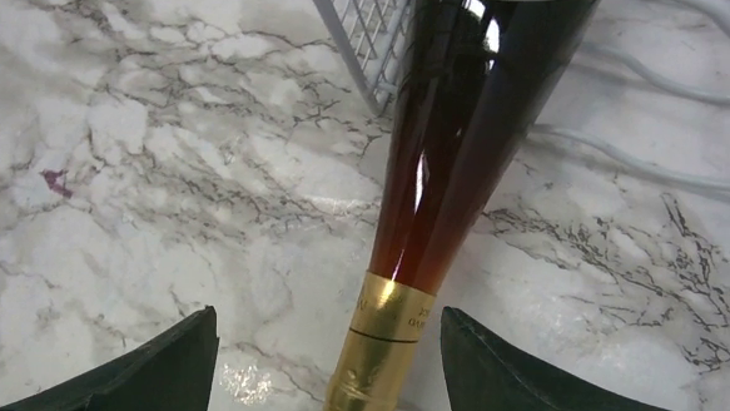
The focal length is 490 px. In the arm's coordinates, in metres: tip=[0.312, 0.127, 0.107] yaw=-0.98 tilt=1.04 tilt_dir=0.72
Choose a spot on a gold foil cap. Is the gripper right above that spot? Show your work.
Gold foil cap: at (393, 311)
Where the gripper would land: (357, 324)
Offset right in the picture ≈ 0.015 m
Offset up in the picture ≈ 0.004 m
Picture right, in the arm's axes = (cos(yaw), sin(yaw)) = (cos(-0.98), sin(-0.98)) = (0.557, -0.830)
Picture up, in the arm's axes = (-sin(yaw), cos(yaw)) = (0.830, 0.557)
Move = offset right × picture right + offset up × picture up = 0.015 × (0.557, -0.830) + 0.004 × (0.830, 0.557) = (0.012, -0.010) m
Target = tip + move = (0.312, 0.127) + (0.012, -0.010) = (0.324, 0.117) m
Length of the move = √(0.012² + (-0.010)²) = 0.016 m
Lined up (within 0.02 m)? 0.016 < 0.02, so yes
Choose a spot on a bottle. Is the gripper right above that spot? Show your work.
Bottle: at (485, 60)
Where the gripper would land: (357, 324)
Offset right in the picture ≈ 0.054 m
Offset up in the picture ≈ 0.093 m
Picture right, in the arm's axes = (cos(yaw), sin(yaw)) = (cos(-0.98), sin(-0.98)) = (0.557, -0.830)
Picture up, in the arm's axes = (-sin(yaw), cos(yaw)) = (0.830, 0.557)
Move = offset right × picture right + offset up × picture up = 0.054 × (0.557, -0.830) + 0.093 × (0.830, 0.557) = (0.107, 0.007) m
Target = tip + move = (0.312, 0.127) + (0.107, 0.007) = (0.419, 0.134) m
Length of the move = √(0.107² + 0.007²) = 0.107 m
Lined up (within 0.02 m)? 0.107 ≥ 0.02, so no
